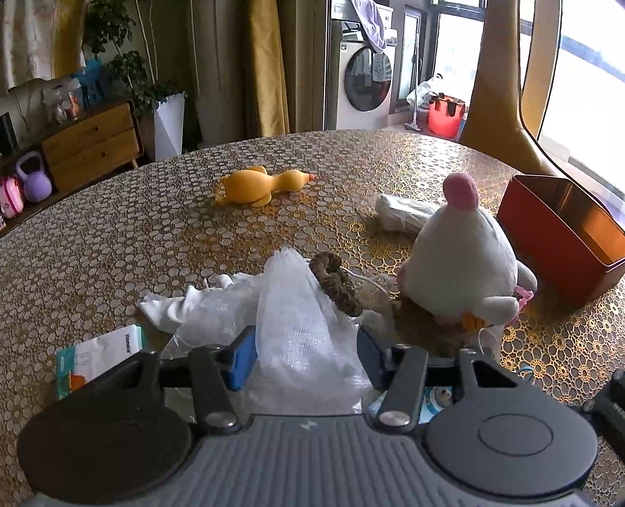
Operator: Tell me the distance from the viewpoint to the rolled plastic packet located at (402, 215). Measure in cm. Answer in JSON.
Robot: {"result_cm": 30}
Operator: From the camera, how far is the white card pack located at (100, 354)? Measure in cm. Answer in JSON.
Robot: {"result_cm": 16}
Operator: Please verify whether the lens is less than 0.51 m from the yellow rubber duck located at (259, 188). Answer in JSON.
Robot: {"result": true}
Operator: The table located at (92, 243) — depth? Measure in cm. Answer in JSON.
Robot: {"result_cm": 29}
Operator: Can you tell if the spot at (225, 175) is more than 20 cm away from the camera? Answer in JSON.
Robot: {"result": true}
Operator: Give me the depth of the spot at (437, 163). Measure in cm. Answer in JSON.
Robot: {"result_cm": 46}
